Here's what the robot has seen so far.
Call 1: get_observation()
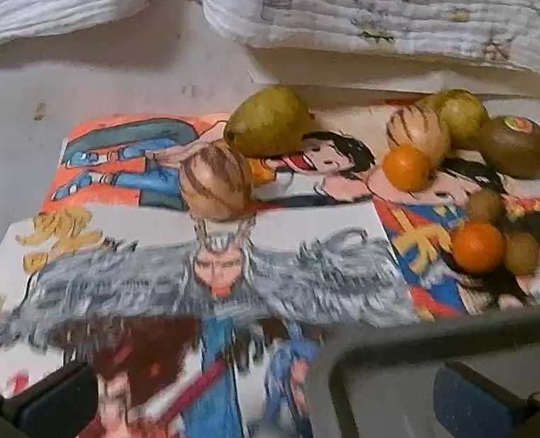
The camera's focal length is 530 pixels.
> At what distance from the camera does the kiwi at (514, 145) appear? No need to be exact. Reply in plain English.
It's about 0.39 m away.
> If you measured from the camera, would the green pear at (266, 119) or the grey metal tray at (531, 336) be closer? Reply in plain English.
Going with the grey metal tray.
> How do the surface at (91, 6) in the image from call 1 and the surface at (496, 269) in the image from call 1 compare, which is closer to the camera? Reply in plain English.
It's the surface at (496, 269) in the image from call 1.
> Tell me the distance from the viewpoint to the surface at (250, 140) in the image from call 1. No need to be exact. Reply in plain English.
Approximately 0.42 m.
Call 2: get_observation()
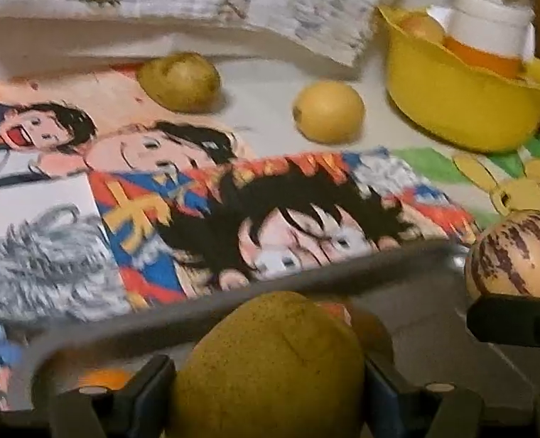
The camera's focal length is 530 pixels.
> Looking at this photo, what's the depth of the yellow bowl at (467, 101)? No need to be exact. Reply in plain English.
Its depth is about 0.45 m.
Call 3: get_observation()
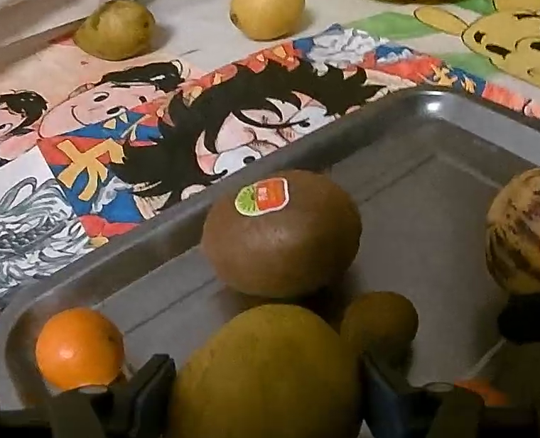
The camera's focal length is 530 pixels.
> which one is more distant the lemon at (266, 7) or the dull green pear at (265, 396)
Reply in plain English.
That would be the lemon.
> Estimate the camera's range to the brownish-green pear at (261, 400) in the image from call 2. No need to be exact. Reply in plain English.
I'd estimate 0.12 m.
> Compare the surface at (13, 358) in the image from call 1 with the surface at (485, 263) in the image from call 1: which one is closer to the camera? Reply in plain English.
Going with the surface at (13, 358) in the image from call 1.
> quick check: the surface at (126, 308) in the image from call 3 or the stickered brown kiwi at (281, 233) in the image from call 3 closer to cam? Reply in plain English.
Closer: the stickered brown kiwi at (281, 233) in the image from call 3
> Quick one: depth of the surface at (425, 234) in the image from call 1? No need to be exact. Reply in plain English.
The camera is 0.34 m from the surface at (425, 234) in the image from call 1.
